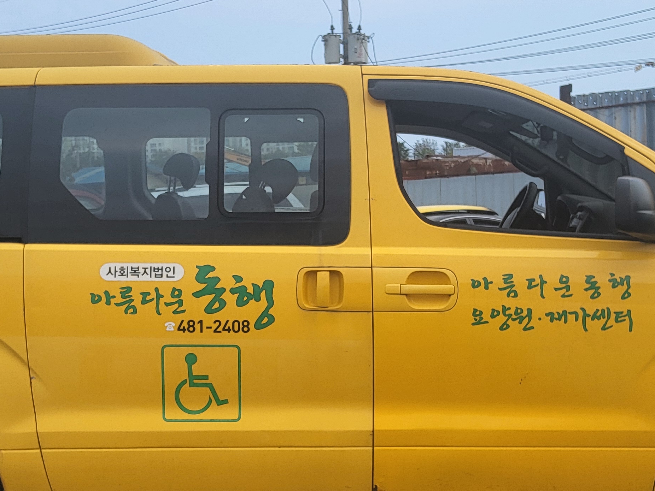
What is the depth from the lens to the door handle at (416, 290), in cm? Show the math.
Edge pixels: (385, 289), (455, 290)
Real size across the line of sight: about 24.2 cm
Size in pixels = sqrt((455 - 385)^2 + (290 - 289)^2) = 70 px
Focal length: about 1080 px
Distance = focal length * real size / size in pixels = 1080 * 24.2 / 70 = 373.4 cm
